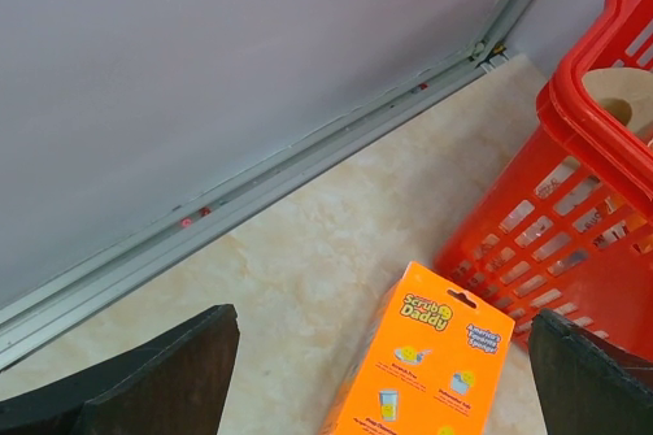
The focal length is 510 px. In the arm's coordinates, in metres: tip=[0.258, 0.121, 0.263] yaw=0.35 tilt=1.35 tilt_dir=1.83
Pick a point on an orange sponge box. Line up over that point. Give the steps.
Orange sponge box: pixel (409, 412)
Spot straight below the gripper: (256, 430)
Gap right in the picture: about 0.098 m
Gap up in the picture: about 0.012 m
Picture right, in the arm's axes = (cos(yaw), sin(yaw)) = (cos(0.35), sin(0.35)) = (0.939, 0.343)
Picture up, in the arm's axes = (-sin(yaw), cos(yaw)) = (-0.343, 0.939)
Move = gap right * picture right + gap up * picture up = 0.098 * (0.939, 0.343) + 0.012 * (-0.343, 0.939) = (0.088, 0.045) m
New position = tip + move = (0.258, 0.121) + (0.088, 0.045) = (0.346, 0.166) m
Length of the move = sqrt(0.088^2 + 0.045^2) = 0.099 m
Lined up already (within 0.02 m)? 0.099 >= 0.02, so no
